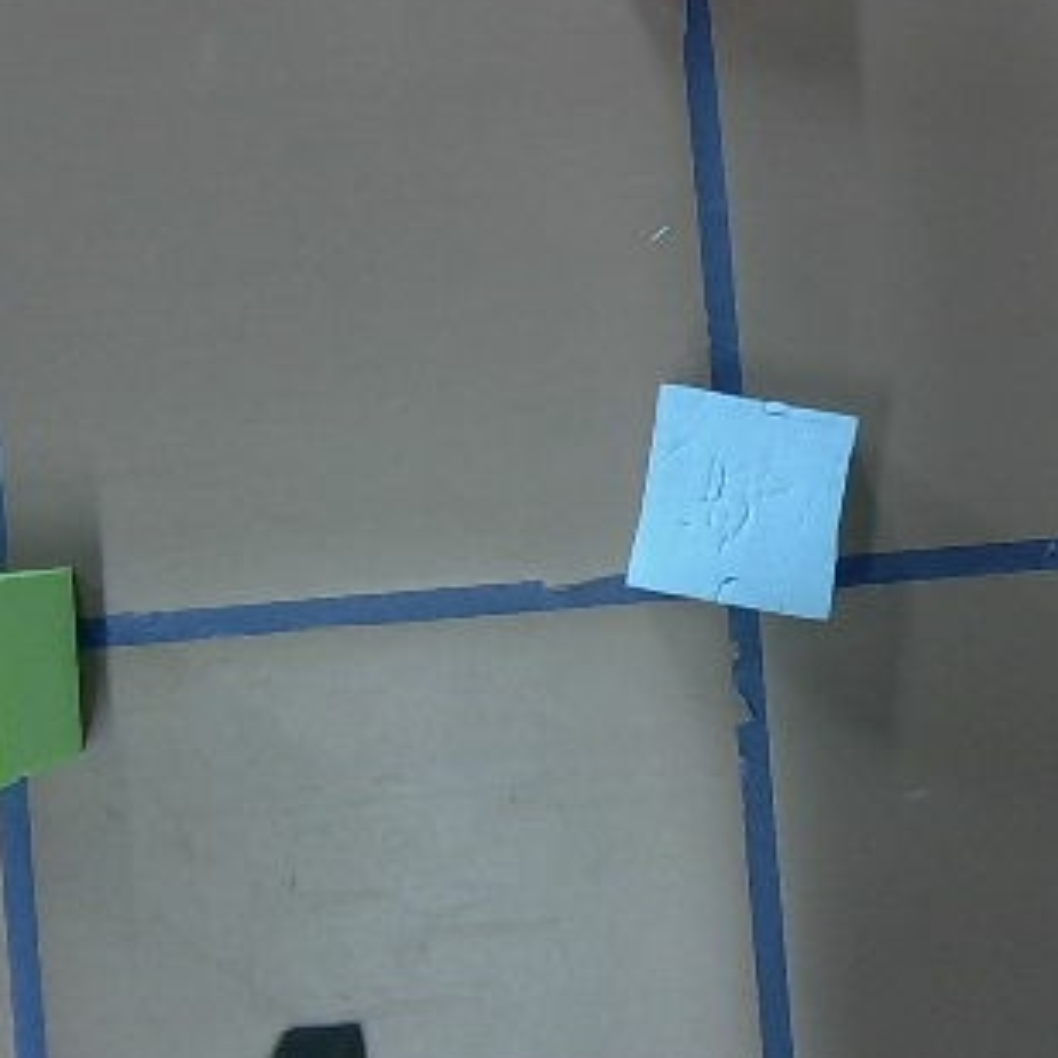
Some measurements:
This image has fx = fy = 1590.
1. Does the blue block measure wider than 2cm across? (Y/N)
Y
